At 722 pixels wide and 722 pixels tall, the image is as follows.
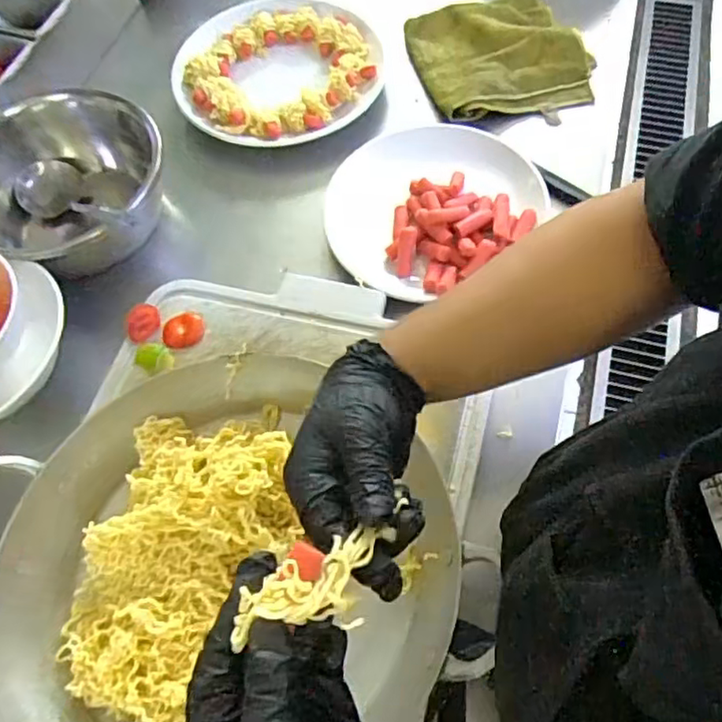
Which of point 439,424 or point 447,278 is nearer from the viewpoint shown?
point 439,424

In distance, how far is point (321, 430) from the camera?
0.35 metres

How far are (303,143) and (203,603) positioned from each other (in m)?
0.52

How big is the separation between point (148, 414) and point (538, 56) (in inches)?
24.40

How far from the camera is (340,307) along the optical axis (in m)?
0.61

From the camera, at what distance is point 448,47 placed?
0.78m

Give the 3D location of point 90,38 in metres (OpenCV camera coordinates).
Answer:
(-0.362, -0.436, 0.868)

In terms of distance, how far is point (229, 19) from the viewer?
82.8cm

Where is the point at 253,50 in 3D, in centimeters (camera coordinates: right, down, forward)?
(-14.0, -41.0, 82.9)

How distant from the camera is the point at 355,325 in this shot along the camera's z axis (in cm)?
60.4

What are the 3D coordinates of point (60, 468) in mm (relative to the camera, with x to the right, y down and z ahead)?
(-230, 82, 511)

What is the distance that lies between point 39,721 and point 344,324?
1.225 ft

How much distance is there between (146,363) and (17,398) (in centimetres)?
11.3

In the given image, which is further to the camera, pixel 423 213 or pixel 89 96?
pixel 89 96

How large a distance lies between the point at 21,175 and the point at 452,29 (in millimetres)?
540

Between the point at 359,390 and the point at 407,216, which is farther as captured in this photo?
the point at 407,216

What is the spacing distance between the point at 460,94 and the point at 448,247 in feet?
0.76

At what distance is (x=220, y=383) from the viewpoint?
0.54 metres

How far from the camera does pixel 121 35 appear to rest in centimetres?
90.2

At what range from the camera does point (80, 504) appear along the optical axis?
1.706ft

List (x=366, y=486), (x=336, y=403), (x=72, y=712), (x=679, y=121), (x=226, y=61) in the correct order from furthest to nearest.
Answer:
(x=679, y=121) > (x=226, y=61) > (x=72, y=712) > (x=336, y=403) > (x=366, y=486)

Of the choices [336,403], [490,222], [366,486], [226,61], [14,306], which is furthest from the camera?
[226,61]

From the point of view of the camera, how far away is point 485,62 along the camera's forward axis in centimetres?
76.2
